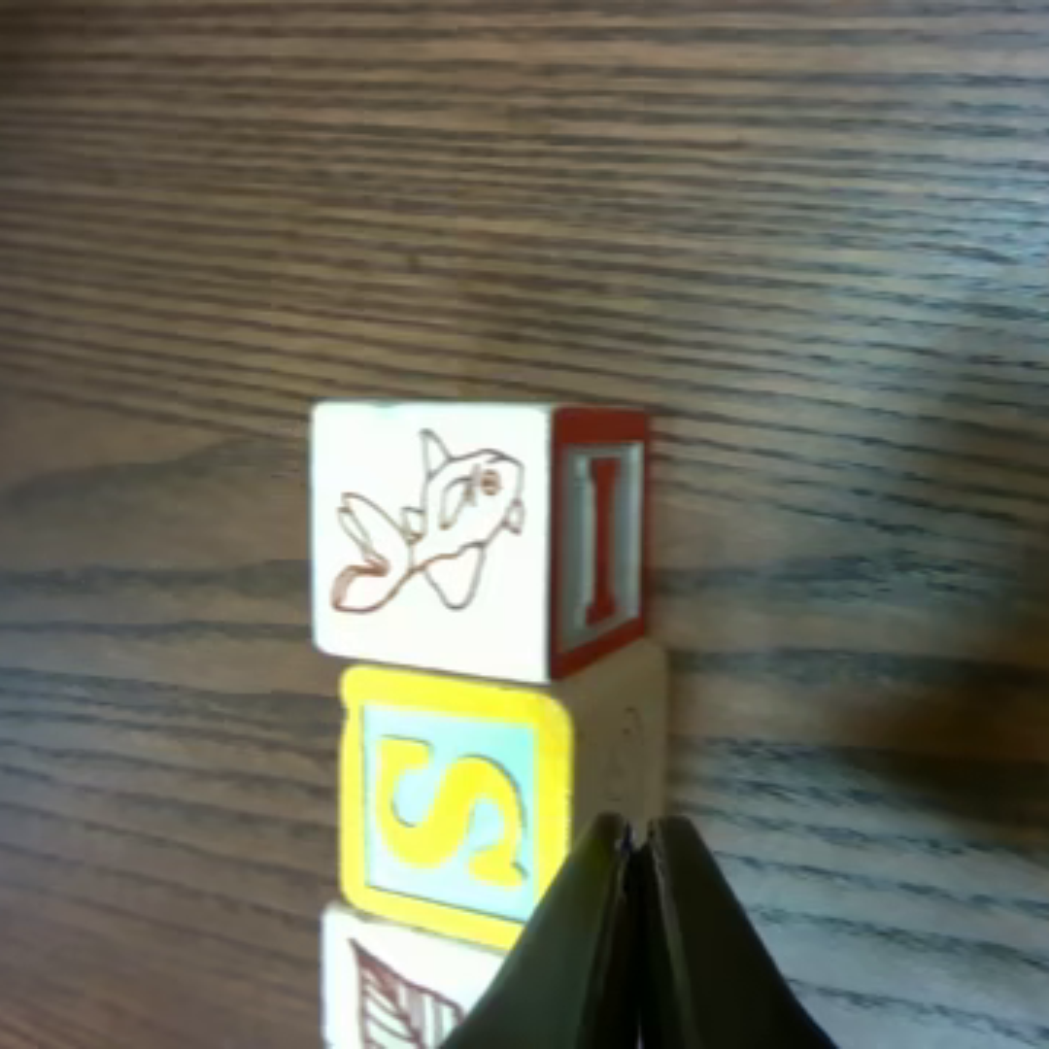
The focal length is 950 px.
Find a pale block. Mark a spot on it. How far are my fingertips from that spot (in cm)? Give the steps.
Where the fingertips would meet: at (634, 867), depth ~ 9.5 cm
Pale block: at (479, 496), depth ~ 10.0 cm
Ahead = object depth - fingertip depth = 10.0 - 9.5 = 0.5 cm
Right of the fingertips ~ -1.6 cm
Down from the fingertips ~ -3.7 cm
Straight-line distance = sqrt(ahead**2 + right**2 + down**2) = sqrt(0.5**2 + (-1.6)**2 + (-3.7)**2) = 4.1 cm
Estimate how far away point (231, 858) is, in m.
0.159
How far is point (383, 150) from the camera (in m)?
0.136
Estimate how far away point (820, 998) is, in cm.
12.2
